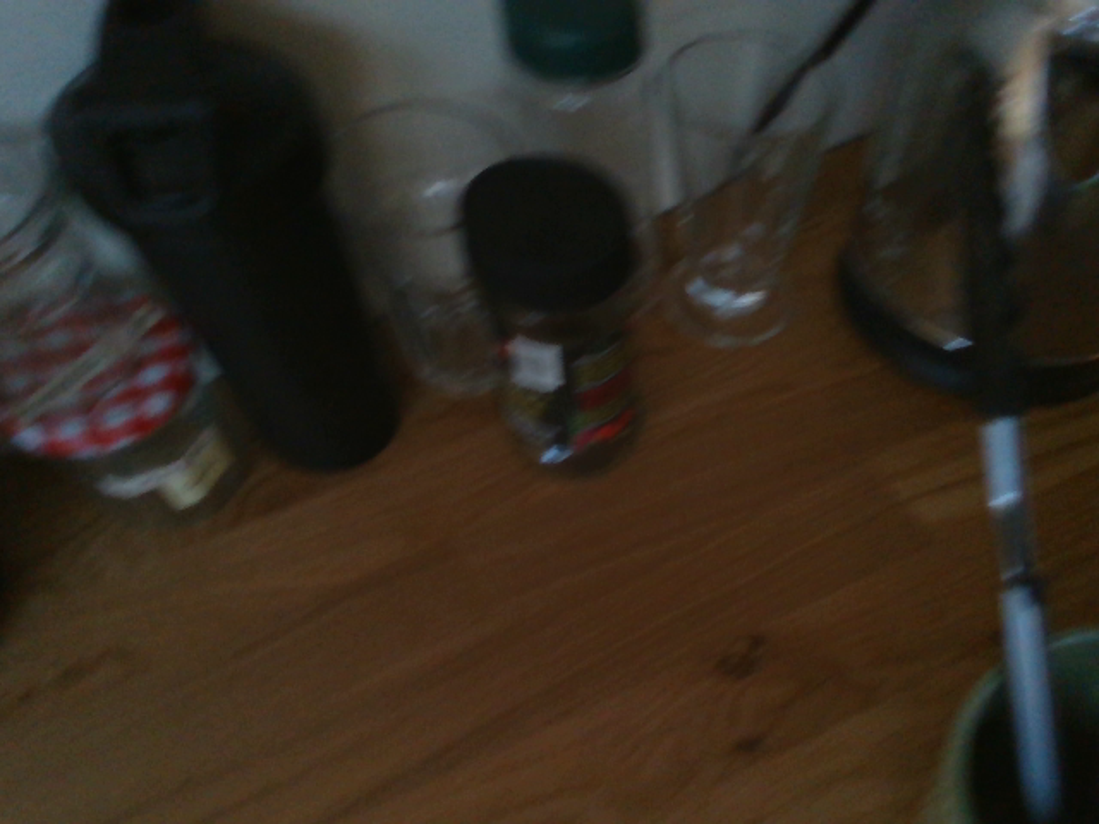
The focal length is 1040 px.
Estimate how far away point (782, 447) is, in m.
0.501
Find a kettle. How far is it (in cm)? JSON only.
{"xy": [1032, 50], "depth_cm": 37.9}
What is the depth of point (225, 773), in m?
0.416
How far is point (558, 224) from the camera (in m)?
0.359
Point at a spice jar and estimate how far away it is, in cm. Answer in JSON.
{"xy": [552, 249], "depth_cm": 35.3}
